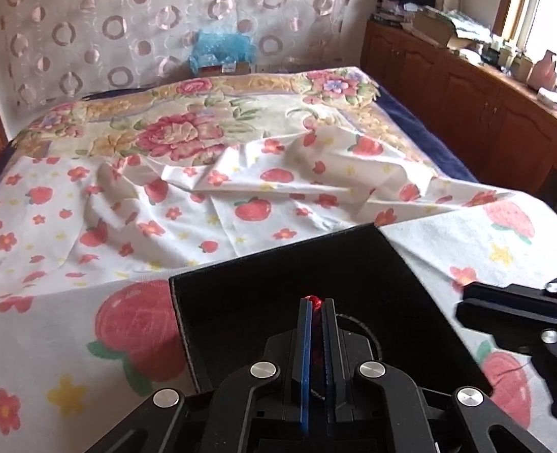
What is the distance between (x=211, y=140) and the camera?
86.8 cm

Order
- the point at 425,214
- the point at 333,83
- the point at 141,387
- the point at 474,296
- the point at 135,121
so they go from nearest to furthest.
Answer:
the point at 474,296 < the point at 141,387 < the point at 425,214 < the point at 135,121 < the point at 333,83

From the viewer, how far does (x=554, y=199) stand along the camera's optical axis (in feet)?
3.565

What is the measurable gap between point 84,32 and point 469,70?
2.049 m

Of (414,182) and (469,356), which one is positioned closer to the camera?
(469,356)

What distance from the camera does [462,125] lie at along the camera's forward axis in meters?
1.293

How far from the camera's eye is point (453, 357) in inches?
5.37

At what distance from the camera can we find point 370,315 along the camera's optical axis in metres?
0.194

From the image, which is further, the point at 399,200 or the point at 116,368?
the point at 399,200

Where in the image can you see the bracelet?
[314, 302]

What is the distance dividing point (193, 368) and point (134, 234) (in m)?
0.487

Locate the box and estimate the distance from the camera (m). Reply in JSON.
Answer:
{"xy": [241, 291], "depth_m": 0.174}

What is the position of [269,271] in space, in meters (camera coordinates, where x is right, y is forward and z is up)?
(-0.005, 0.174, -0.025)

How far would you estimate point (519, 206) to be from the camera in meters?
0.306

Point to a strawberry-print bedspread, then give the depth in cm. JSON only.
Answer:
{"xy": [63, 342], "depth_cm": 17.5}

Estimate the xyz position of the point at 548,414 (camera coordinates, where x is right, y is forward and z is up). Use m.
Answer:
(0.199, 0.136, -0.145)

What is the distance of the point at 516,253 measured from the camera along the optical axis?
25.0 cm

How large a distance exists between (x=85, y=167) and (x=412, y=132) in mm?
1044

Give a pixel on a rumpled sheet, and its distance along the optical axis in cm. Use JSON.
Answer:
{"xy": [266, 169], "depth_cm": 76.7}

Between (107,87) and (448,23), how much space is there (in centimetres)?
193.2

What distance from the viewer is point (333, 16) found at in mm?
1641
